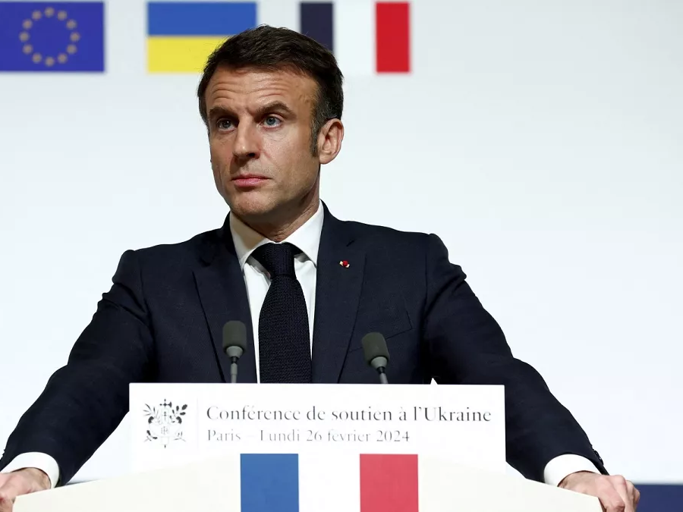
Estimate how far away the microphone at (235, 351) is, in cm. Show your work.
Edge pixels: (234, 320), (234, 383)
Actual span across the view ≈ 11.6 cm
Span in the image = 383 − 320 = 63 px
Focal length ≈ 2080 px
Distance = focal length × actual span / span in the image = 2080 × 11.6 / 63 = 383.0 cm
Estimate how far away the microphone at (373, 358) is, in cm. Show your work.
Edge pixels: (371, 332), (383, 384)
Actual span across the view ≈ 9.8 cm
Span in the image = √((383 − 371)² + (384 − 332)²) = 53 px
Distance = focal length × actual span / span in the image = 2080 × 9.8 / 53 = 384.6 cm
